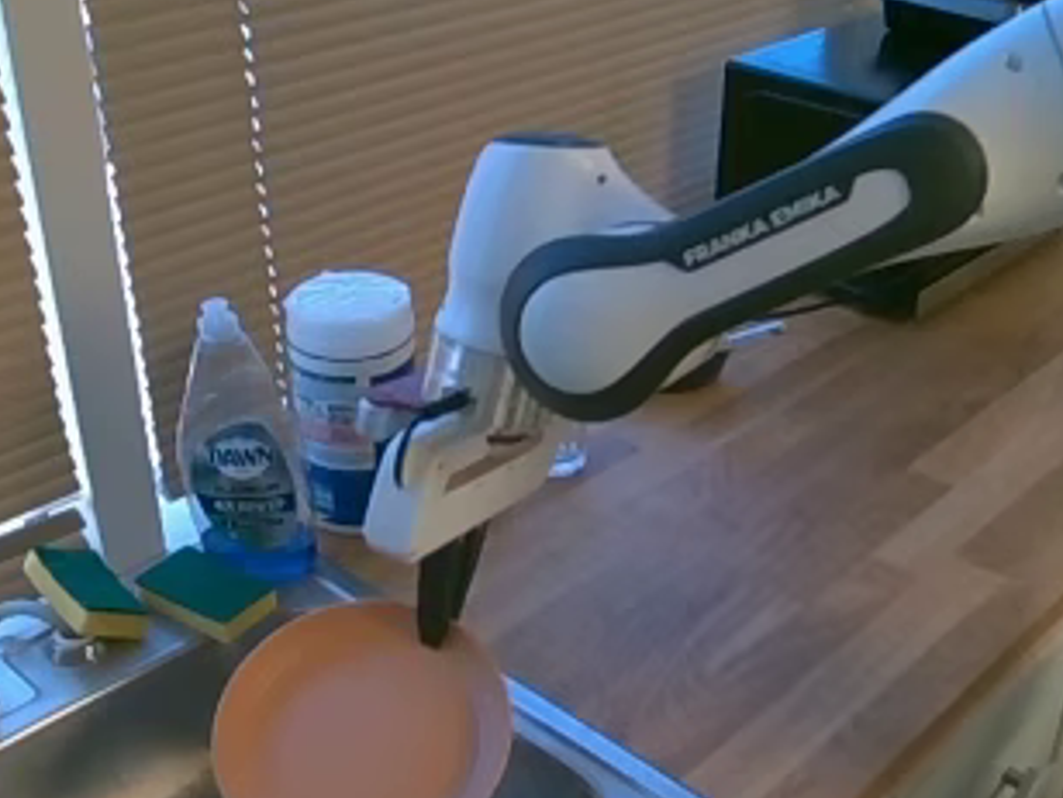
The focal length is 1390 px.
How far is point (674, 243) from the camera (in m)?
0.707
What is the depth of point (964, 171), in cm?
66.6
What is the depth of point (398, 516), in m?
0.829
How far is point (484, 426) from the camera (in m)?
0.858
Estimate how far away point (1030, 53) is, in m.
0.674
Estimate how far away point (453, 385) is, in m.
0.856
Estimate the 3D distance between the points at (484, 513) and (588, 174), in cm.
23.5
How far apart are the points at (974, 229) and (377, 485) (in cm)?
36.3
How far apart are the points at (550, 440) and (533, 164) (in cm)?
23.0
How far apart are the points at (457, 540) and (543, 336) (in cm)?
22.2
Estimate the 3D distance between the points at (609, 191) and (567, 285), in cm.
11.9
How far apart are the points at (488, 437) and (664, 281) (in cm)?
20.3
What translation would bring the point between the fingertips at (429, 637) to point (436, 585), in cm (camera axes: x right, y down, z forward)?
0.5, -3.9, -3.1
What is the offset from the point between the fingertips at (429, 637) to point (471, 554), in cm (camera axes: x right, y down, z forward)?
2.9, -5.9, -1.9
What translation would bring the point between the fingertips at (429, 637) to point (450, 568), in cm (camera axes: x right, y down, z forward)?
1.5, -5.2, -4.2
